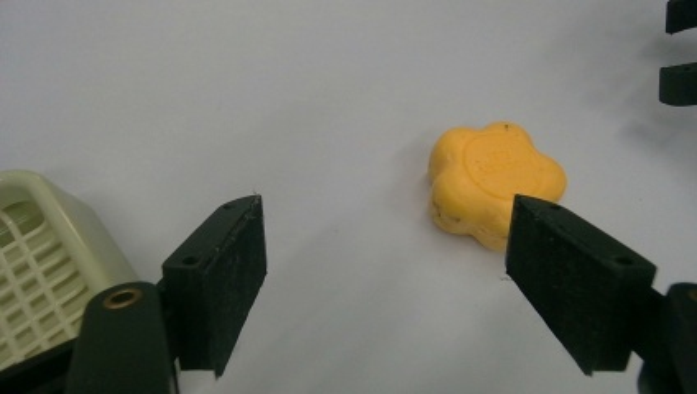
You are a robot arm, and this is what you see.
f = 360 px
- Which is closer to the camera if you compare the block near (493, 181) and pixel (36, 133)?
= block near (493, 181)
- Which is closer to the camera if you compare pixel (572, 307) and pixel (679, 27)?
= pixel (572, 307)
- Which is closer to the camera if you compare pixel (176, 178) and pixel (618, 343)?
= pixel (618, 343)
